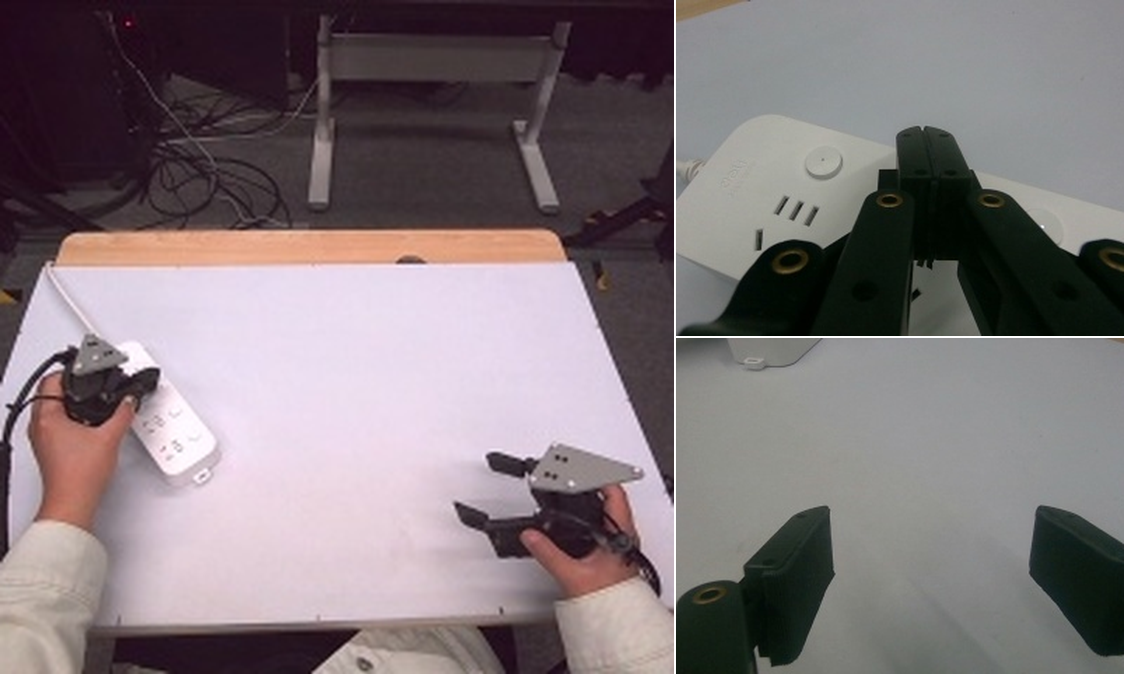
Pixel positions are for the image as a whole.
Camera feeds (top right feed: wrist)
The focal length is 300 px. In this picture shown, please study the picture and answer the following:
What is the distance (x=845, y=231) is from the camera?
0.106 meters

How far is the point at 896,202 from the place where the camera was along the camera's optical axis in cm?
7.6

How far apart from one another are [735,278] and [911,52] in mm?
171

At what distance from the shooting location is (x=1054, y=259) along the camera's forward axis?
0.057m

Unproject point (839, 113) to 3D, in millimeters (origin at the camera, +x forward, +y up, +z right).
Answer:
(180, 32, -36)

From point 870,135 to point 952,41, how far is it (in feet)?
0.326

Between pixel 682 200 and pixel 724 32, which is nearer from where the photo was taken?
pixel 682 200

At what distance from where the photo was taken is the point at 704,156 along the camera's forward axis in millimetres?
166

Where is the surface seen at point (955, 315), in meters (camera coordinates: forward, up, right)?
(0.091, -0.045, 0.017)

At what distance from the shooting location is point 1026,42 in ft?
0.698

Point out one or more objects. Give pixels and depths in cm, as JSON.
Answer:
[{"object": "power strip", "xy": [736, 203], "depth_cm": 11.2}]

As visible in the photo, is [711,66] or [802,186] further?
[711,66]

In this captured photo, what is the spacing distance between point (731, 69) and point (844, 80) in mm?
79

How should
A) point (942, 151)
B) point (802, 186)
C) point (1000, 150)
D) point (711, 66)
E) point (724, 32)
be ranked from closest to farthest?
1. point (942, 151)
2. point (802, 186)
3. point (1000, 150)
4. point (711, 66)
5. point (724, 32)

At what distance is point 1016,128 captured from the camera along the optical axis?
0.172 meters

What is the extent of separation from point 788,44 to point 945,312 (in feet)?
0.670

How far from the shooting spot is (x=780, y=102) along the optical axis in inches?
7.30

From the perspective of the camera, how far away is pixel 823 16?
0.235 m
